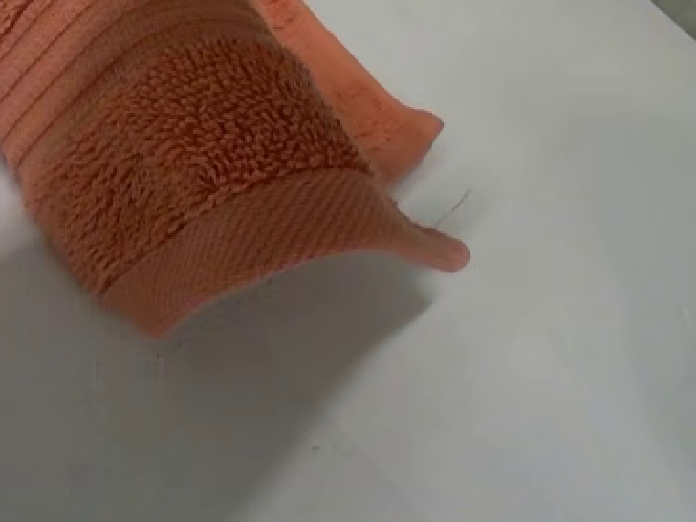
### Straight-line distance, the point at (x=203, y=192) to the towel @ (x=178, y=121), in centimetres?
1.5 cm

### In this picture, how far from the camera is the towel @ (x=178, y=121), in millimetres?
143 mm

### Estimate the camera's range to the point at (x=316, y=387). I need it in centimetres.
19.3 cm

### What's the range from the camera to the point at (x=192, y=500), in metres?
0.158 m

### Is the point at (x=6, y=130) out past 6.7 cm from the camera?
yes

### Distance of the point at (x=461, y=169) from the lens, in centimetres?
29.3 cm

